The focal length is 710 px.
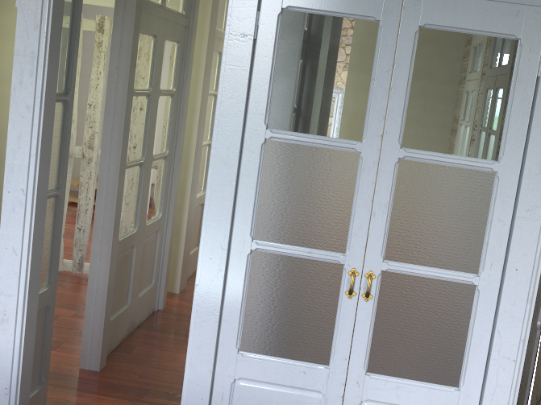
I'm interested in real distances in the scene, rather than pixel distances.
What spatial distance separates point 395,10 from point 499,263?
1004mm

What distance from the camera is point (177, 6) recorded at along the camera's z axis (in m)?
5.47

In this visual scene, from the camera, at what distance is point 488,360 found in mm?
2691

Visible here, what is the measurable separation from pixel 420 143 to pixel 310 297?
723 millimetres

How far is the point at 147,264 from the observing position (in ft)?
16.5

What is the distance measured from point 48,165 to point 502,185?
178 centimetres

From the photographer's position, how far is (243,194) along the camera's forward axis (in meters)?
2.72

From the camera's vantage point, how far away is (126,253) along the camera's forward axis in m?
4.56

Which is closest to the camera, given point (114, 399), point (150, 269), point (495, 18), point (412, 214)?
point (495, 18)

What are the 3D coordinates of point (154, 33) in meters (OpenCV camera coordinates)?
(-0.71, -1.03, 4.37)

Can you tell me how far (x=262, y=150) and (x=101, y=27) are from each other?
3.43 meters

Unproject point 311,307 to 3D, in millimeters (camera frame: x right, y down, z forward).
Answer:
(160, 407, 2761)

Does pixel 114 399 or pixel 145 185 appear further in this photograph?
pixel 145 185

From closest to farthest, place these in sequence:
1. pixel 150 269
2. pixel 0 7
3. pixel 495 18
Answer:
pixel 495 18 < pixel 150 269 < pixel 0 7

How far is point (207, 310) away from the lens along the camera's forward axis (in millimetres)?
2799

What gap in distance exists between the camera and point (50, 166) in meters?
3.21

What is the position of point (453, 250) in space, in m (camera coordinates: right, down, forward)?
(0.68, 0.18, 2.64)

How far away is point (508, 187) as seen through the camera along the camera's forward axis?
2561 mm

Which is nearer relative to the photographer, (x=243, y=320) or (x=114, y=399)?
(x=243, y=320)

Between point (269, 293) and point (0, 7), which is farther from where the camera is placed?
point (0, 7)

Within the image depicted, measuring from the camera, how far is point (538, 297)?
140 inches

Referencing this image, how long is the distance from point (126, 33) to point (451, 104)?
2049mm

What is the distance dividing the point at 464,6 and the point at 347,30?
16.7 inches
